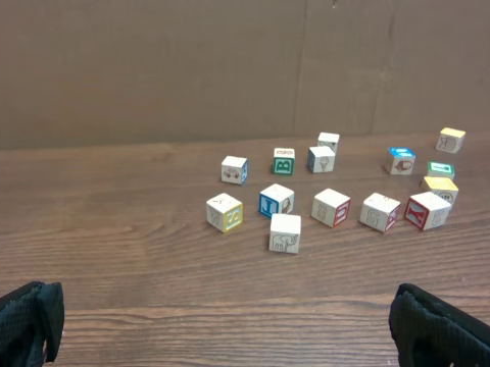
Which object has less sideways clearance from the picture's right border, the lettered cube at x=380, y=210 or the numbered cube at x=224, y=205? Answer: the lettered cube
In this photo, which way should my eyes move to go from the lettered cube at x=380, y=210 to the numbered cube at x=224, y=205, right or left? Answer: left
